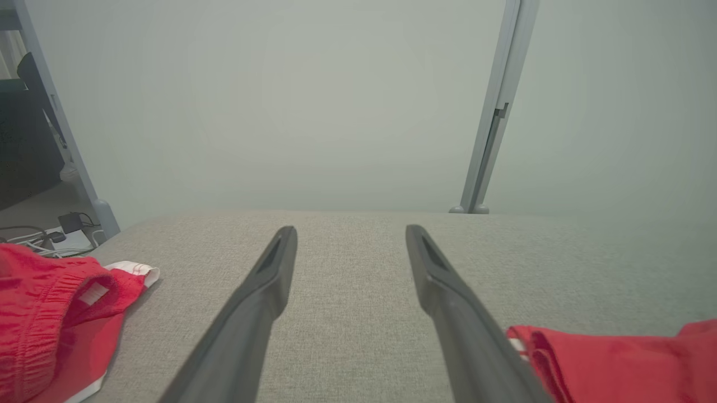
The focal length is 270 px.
**For the log: distance between the folded garment at [615, 358] and the point at [496, 149]? Use a full sentence.**
The direct distance between the folded garment at [615, 358] and the point at [496, 149] works out to 59.5 cm.

**For the log: distance between the point at [321, 61] and the point at [427, 361]? Use a full sentence.**
The direct distance between the point at [321, 61] and the point at [427, 361] works out to 58.1 cm.

**For the log: distance between the point at [527, 164] and the point at [197, 220]? Use a full sentence.**
The direct distance between the point at [527, 164] and the point at [197, 220] works out to 74.3 cm.

**For the log: distance between the point at [232, 64] and the point at [617, 285]? Use a full sentence.**
The direct distance between the point at [232, 64] and the point at [617, 285] works out to 72.6 cm.

**Depth to the folded garment at [615, 358], please. Use a full sentence.**
The estimated depth of the folded garment at [615, 358] from the camera is 16.6 cm.

